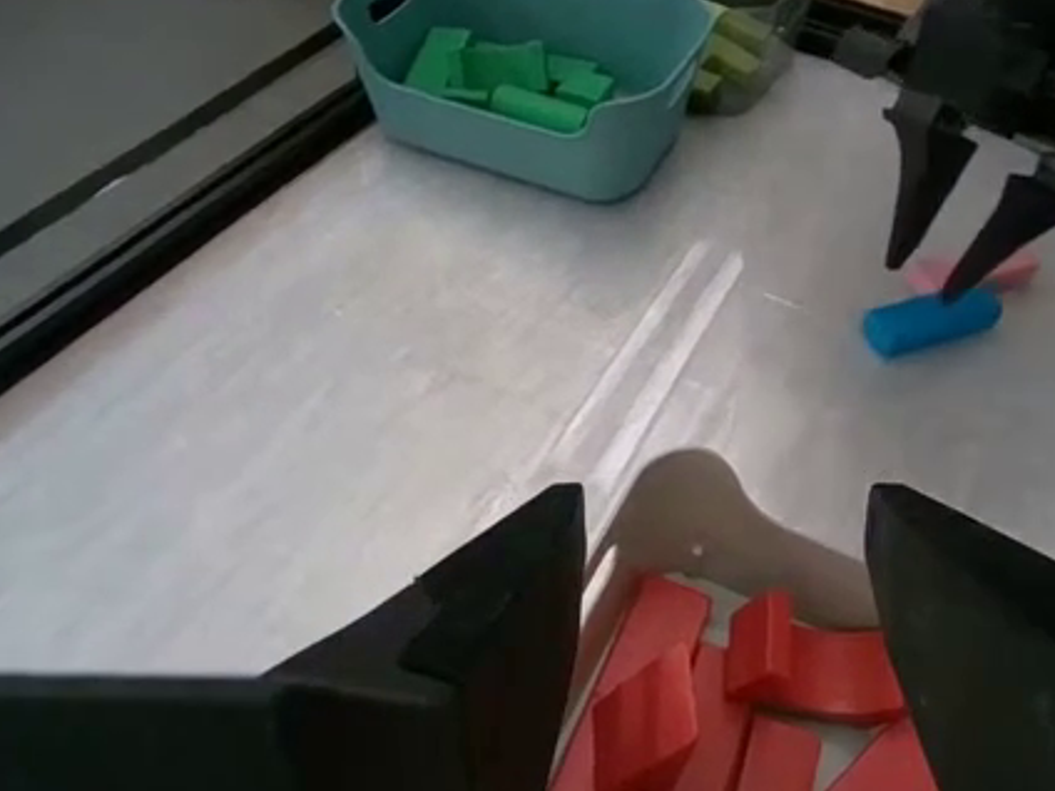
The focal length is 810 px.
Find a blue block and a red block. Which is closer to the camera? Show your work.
Blue block: at (919, 324), depth ≈ 43.4 cm
Red block: at (782, 747), depth ≈ 28.9 cm
Compare the depths: 28.9 < 43.4
Closer to the camera: red block
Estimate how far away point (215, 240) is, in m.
0.456
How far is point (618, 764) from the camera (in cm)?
25.6
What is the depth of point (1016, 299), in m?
0.483
